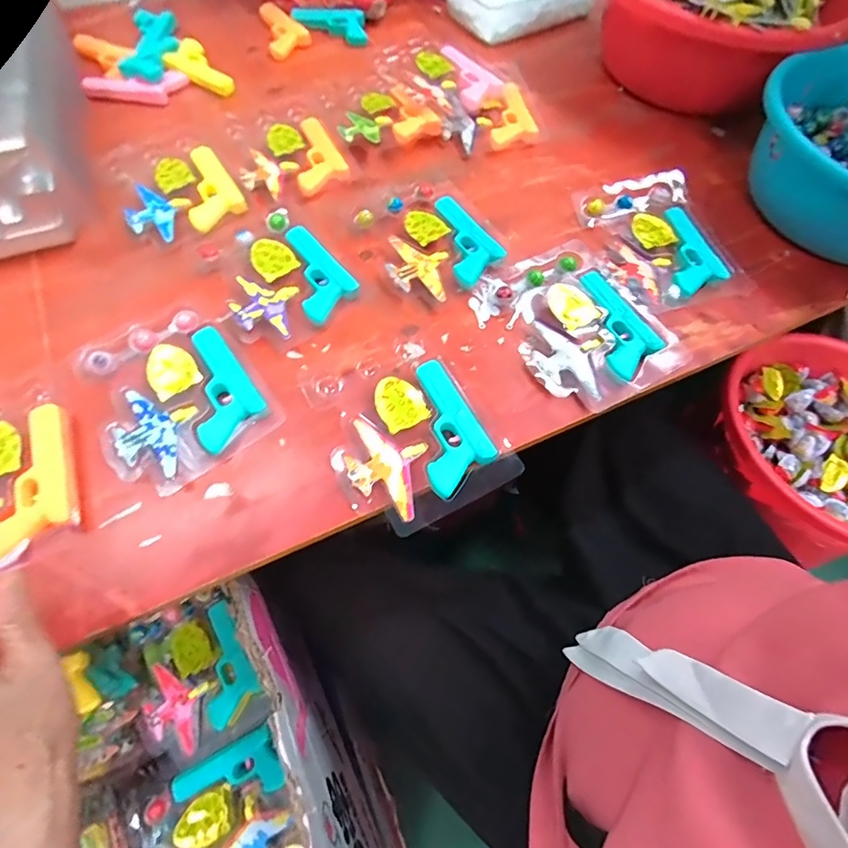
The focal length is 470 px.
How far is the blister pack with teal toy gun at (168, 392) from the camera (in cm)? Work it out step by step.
Edge pixels: (110, 467), (255, 372)
Real span: about 15.3 cm
Span in the image = sqrt((255 - 110)^2 + (467 - 372)^2) = 173 px
Depth = focal length * real span / span in the image = 470 * 15.3 / 173 = 41.6 cm
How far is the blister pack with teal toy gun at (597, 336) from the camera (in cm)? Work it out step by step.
Edge pixels: (525, 259), (643, 393)
Real span: about 17.3 cm
Span in the image = sqrt((643 - 525)^2 + (393 - 259)^2) = 179 px
Depth = focal length * real span / span in the image = 470 * 17.3 / 179 = 45.4 cm
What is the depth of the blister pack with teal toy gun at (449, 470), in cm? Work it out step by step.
Edge pixels: (378, 384), (474, 502)
Real span: about 12.9 cm
Span in the image = sqrt((474 - 378)^2 + (502 - 384)^2) = 152 px
Depth = focal length * real span / span in the image = 470 * 12.9 / 152 = 39.9 cm
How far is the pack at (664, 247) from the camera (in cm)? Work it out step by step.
Edge pixels: (621, 179), (685, 303)
Real span: about 14.7 cm
Span in the image = sqrt((685 - 621)^2 + (303 - 179)^2) = 140 px
Depth = focal length * real span / span in the image = 470 * 14.7 / 140 = 49.4 cm
